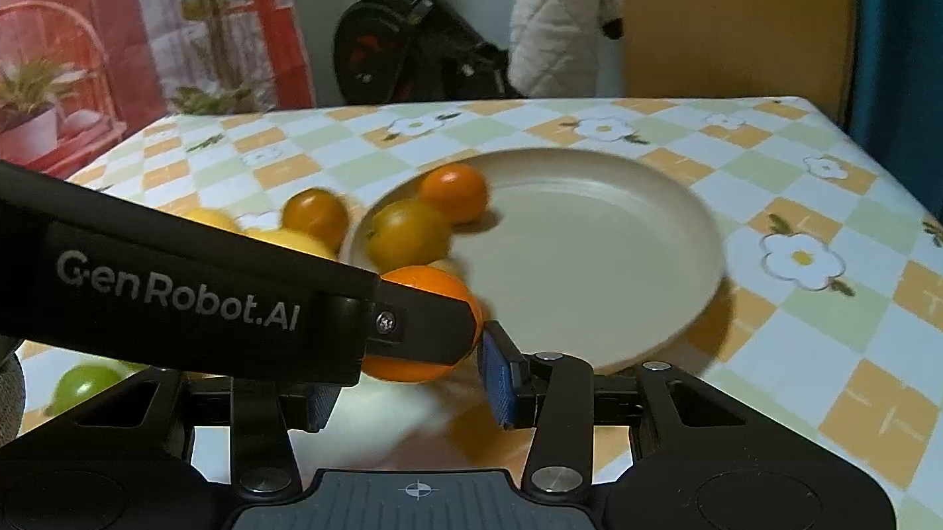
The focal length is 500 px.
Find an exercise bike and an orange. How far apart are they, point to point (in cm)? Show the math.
Exercise bike: pixel (403, 44), depth: about 126.1 cm
Orange: pixel (455, 188), depth: about 28.5 cm
Difference in the image plane: about 45.1 cm
Depth difference = 126.1 - 28.5 = 97.6 cm
Straight-line distance = sqrt(difference in the image plane^2 + depth difference^2) = sqrt(45.1^2 + 97.6^2) = 107.5 cm
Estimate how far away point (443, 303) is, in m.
0.12
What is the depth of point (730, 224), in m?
0.26
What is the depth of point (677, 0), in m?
0.51
